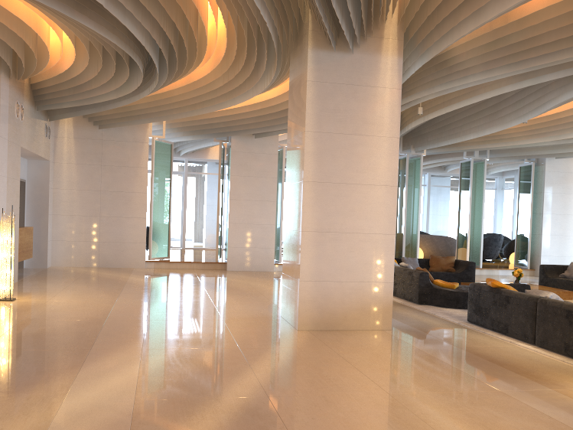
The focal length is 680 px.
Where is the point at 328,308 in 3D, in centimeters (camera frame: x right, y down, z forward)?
(54, 119, 856)

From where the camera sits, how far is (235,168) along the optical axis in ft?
59.0

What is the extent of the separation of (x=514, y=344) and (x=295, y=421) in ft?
13.9

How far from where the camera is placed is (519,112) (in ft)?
42.7

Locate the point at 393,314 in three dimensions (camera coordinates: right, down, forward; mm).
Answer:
(1651, 1528, 10328)

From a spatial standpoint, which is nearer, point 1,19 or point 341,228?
point 341,228

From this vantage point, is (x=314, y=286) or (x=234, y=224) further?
(x=234, y=224)

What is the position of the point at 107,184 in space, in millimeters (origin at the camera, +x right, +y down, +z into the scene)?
(-4546, -759, 17690)

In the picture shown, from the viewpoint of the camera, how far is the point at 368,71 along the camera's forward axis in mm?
8663

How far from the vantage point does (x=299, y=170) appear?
8.77 m

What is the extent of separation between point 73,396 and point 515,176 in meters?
23.6

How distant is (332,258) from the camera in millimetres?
8580

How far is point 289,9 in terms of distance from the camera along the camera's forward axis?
8.19 metres

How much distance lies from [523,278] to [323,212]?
12.2m

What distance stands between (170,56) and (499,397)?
8.58 meters

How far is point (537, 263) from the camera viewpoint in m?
19.7

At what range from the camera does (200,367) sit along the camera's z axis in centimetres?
623

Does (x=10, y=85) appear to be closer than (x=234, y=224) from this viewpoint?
Yes

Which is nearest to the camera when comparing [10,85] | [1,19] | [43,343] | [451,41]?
[43,343]

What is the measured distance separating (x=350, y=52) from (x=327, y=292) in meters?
3.05

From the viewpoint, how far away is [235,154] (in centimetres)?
1798

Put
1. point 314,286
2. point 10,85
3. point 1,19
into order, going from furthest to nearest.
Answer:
point 10,85 → point 1,19 → point 314,286

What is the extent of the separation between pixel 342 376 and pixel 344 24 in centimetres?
390
